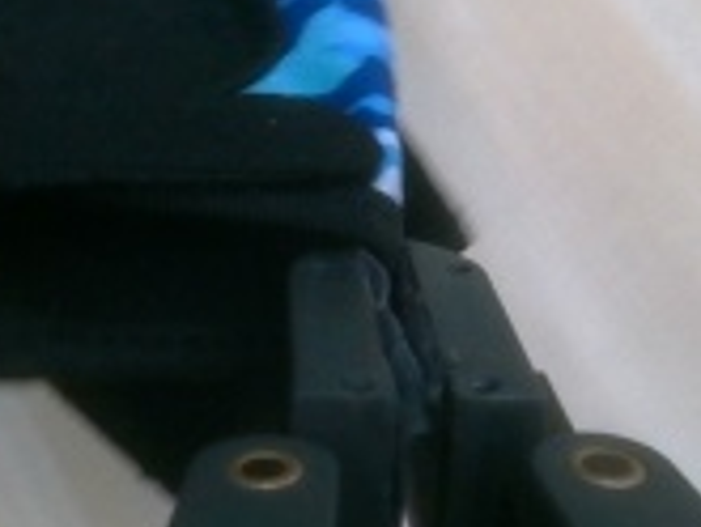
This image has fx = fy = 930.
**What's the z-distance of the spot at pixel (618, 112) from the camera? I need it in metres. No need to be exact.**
0.19 metres

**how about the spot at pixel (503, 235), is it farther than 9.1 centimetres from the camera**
Yes

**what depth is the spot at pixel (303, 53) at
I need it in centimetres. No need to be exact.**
12 centimetres

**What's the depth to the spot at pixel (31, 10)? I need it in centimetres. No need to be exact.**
10 centimetres

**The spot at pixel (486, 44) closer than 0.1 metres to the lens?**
No

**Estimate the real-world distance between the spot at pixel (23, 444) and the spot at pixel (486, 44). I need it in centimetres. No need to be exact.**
12 centimetres

